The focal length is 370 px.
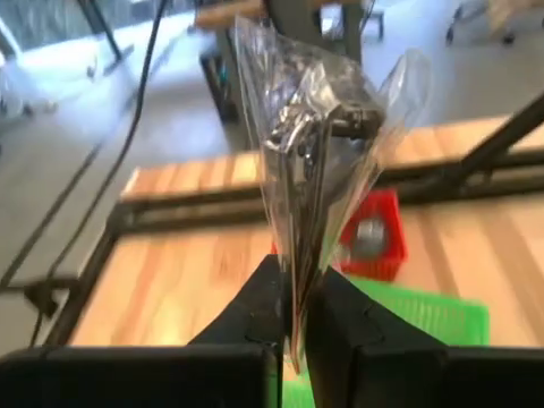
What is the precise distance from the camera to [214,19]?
62.78 inches

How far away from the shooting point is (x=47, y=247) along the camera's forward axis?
6.614ft

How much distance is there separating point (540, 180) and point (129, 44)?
4890 millimetres

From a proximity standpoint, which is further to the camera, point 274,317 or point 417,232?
point 417,232

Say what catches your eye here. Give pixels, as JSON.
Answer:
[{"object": "clear plastic packet", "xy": [322, 136]}]

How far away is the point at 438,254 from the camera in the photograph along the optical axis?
0.46 meters

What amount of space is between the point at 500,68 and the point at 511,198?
7.206ft

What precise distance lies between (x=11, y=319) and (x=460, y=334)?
1990 mm

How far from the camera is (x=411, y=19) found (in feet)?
10.29

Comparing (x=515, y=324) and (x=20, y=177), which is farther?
(x=20, y=177)

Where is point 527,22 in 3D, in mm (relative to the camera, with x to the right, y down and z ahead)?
(1793, -1277, 2612)

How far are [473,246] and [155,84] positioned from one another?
3.54 m

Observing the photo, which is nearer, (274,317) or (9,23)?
(274,317)

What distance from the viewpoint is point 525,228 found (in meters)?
0.45

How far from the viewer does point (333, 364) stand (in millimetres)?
68

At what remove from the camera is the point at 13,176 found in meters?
2.75

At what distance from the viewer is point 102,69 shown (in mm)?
4193

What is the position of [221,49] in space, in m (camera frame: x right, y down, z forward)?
(-0.237, -0.722, 1.710)
